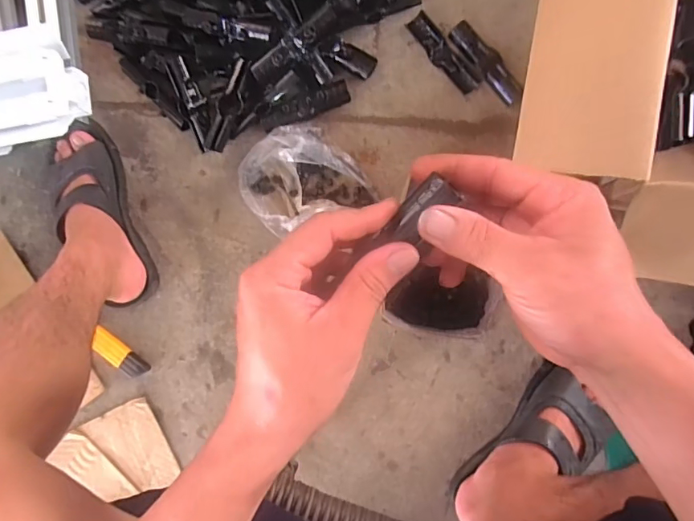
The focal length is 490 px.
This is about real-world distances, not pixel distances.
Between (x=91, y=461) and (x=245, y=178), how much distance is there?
0.48 metres

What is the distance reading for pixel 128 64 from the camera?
0.69 metres

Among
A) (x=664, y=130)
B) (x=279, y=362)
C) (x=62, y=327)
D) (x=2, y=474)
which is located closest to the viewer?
(x=279, y=362)

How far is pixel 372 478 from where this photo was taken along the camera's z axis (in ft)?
2.27

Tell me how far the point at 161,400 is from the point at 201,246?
235mm

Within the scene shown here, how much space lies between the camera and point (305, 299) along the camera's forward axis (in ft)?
0.89

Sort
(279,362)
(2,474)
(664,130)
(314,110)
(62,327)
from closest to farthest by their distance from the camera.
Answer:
(279,362), (2,474), (62,327), (664,130), (314,110)

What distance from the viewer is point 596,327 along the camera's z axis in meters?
0.25

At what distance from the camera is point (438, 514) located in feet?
2.24

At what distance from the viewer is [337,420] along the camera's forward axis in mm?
690

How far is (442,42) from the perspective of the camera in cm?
68.7

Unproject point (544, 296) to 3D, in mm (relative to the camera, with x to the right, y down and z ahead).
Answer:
(98, 18, 253)

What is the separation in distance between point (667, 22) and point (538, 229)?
0.43 metres

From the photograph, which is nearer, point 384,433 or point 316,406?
point 316,406

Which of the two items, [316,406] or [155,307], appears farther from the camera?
[155,307]

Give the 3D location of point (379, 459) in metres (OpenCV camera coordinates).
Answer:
(0.043, 0.276, 0.691)

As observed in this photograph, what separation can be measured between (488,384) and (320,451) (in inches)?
9.90

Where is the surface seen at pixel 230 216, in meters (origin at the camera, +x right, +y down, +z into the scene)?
(-0.173, -0.065, 0.708)

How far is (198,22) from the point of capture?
65.9 centimetres

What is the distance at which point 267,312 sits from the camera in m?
0.26

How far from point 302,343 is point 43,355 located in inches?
11.47

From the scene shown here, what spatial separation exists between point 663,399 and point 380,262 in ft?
0.51
